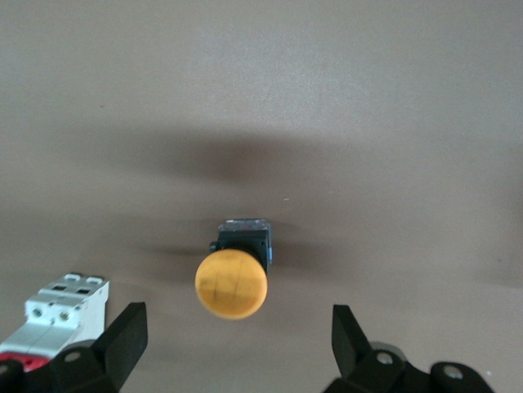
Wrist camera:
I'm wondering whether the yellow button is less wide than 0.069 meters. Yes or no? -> Yes
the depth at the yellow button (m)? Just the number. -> 0.163
